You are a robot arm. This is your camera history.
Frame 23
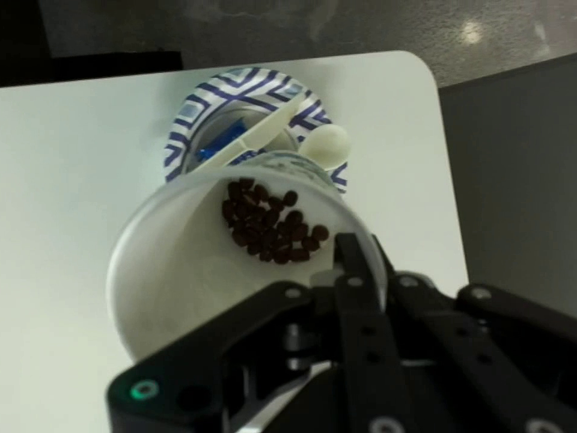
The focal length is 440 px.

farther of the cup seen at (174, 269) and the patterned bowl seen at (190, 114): The patterned bowl.
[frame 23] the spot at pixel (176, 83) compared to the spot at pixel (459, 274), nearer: The spot at pixel (176, 83).
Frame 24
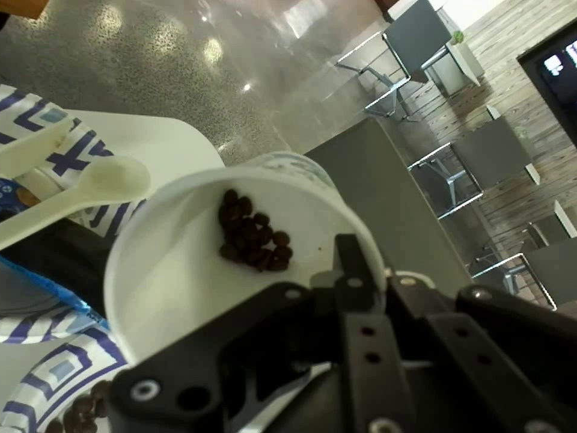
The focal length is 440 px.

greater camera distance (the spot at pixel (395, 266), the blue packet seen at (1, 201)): The spot at pixel (395, 266).
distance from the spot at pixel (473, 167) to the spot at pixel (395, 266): 3148 mm.
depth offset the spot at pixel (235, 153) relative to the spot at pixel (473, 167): -1590 mm.
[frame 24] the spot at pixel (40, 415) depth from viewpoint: 191 mm.
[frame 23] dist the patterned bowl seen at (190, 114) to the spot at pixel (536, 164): 507 mm.
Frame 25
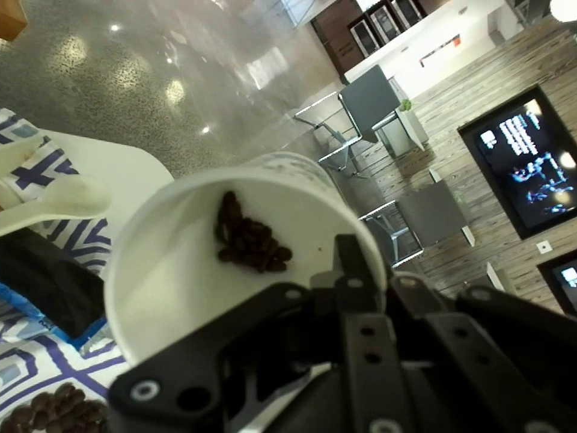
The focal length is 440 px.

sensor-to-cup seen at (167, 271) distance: 185 mm.
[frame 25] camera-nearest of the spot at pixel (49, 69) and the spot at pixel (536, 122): The spot at pixel (49, 69).
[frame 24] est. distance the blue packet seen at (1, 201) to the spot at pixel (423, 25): 3567 mm.
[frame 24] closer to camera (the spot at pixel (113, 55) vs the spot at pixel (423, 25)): The spot at pixel (113, 55).
